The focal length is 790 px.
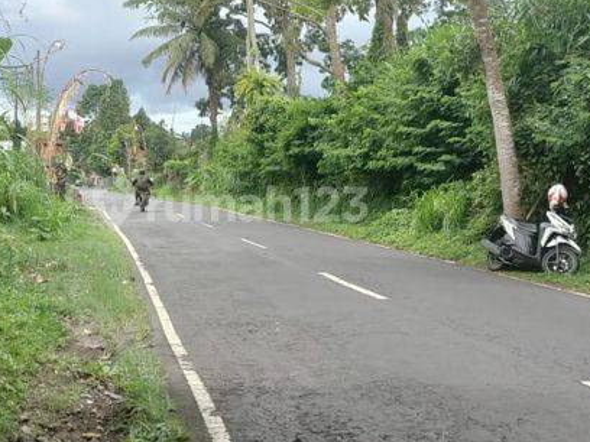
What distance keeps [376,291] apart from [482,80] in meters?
7.22

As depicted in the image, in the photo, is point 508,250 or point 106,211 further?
point 106,211

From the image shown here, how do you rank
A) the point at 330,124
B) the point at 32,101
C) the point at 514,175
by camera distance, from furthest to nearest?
the point at 330,124 → the point at 514,175 → the point at 32,101

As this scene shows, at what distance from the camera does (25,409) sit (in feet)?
16.8

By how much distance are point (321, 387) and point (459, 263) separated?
31.5ft

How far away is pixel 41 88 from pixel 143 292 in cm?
513

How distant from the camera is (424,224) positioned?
18917 millimetres

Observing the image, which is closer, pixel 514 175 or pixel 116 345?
pixel 116 345

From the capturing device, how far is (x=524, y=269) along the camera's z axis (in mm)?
13653

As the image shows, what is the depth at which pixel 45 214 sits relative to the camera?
552 inches

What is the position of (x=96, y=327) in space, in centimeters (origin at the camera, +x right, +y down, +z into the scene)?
(-202, 108, 789)

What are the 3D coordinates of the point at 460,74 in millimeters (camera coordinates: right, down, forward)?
(3497, -3120, 16987)

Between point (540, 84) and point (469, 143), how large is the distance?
3.64 m

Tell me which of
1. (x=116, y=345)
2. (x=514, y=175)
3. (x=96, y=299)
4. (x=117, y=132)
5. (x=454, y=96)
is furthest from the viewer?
(x=117, y=132)

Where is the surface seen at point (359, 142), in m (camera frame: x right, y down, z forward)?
(1.92, -2.37, 23.84)

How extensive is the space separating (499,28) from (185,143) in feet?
188

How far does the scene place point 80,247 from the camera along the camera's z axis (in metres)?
13.3

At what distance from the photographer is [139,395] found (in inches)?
222

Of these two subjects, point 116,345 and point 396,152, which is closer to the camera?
point 116,345

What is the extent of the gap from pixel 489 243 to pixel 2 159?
26.9ft

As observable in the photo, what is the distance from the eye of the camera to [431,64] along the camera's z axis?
803 inches

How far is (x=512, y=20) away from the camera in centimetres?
1579

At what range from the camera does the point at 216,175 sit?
43.9 m
